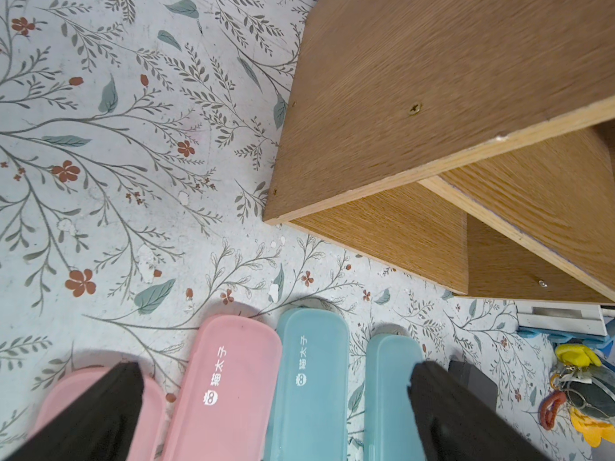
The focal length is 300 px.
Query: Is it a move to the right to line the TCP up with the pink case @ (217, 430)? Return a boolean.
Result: false
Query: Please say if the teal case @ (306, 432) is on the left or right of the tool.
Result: Right, no doubt.
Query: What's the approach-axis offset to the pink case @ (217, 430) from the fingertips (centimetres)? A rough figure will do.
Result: It's 6 centimetres.
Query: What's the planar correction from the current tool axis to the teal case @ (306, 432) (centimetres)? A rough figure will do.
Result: Aligning the claw with the teal case @ (306, 432) in the gripper frame takes 2 centimetres to the right and 18 centimetres down.
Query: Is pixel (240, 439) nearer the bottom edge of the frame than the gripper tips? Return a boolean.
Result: True.
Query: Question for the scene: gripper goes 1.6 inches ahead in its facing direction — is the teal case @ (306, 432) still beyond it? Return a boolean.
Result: true
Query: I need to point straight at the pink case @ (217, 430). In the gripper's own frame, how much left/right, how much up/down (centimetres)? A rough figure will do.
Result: The gripper should go 5 centimetres to the left and 15 centimetres down.
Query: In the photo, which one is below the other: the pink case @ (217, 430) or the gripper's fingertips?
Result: The pink case @ (217, 430) appears below the gripper's fingertips in the photo.
